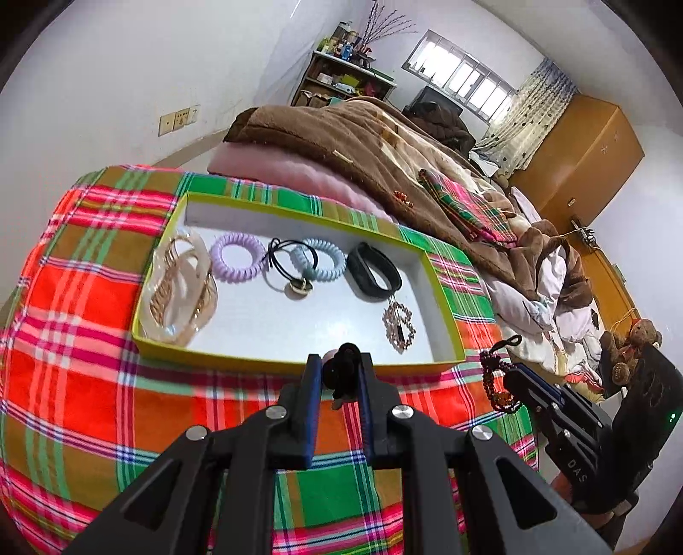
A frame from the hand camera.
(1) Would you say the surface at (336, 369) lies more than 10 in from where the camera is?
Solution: No.
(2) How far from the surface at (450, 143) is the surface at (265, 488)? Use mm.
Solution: About 2454 mm.
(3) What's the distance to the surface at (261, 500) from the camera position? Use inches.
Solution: Around 1.8 in.
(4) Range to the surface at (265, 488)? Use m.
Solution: Looks like 0.051 m.
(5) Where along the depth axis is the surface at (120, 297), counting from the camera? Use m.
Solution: The depth is 0.153 m.
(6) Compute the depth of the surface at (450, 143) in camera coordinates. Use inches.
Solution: Its depth is about 72.6 in.
